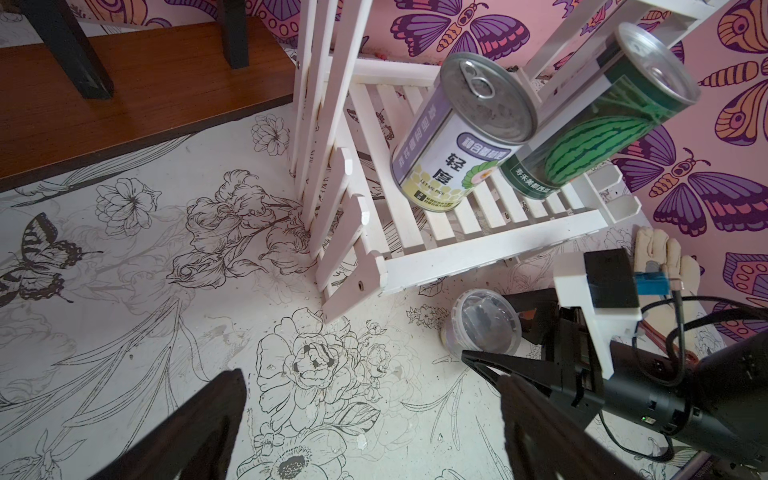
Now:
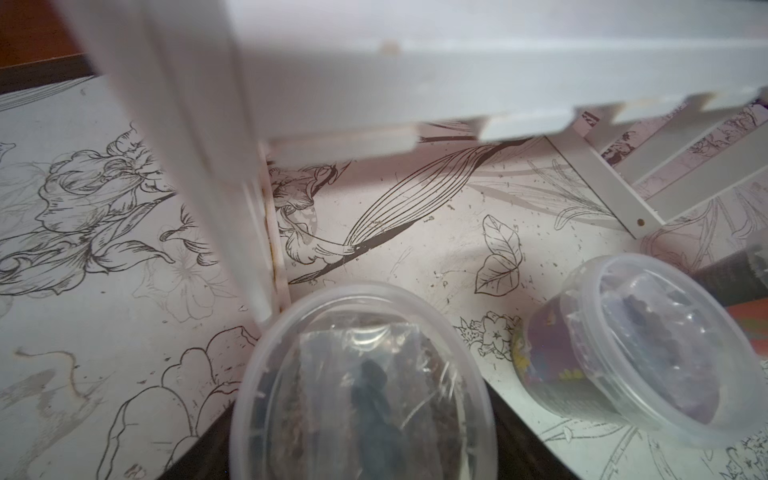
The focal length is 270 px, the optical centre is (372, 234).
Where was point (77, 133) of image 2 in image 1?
[194, 184]
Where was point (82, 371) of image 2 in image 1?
[238, 325]
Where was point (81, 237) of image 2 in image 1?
[217, 256]
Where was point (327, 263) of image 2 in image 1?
[346, 275]
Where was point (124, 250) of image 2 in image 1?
[241, 265]
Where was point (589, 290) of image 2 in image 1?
[459, 307]
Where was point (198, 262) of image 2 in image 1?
[280, 272]
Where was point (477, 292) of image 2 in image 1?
[420, 293]
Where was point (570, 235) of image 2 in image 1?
hidden
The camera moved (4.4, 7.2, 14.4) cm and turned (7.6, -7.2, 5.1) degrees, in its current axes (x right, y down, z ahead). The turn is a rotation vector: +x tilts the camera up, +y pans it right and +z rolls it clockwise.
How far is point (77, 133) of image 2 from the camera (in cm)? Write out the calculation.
Match in image 1: (194, 184)
Lens distortion: small
Without the rotation = (194, 184) rotated by (-7.6, 7.2, -5.1) degrees = (239, 236)
Disparity in x = 239 - 77 = 162 px
Pixels from centre = 239 - 372 = -133 px
Depth = (focal length * move right - pixels from centre * move ahead) / disparity = (270 * 4.4 - (-133) * 14.4) / 162 = (1188 - (-1915.2)) / 162 = 3103.2 / 162 = 19.2 cm
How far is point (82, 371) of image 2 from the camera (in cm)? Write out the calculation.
Match in image 1: (238, 325)
Lens distortion: small, but non-square pixels can throw off triangulation
Depth ~ 12.4 cm
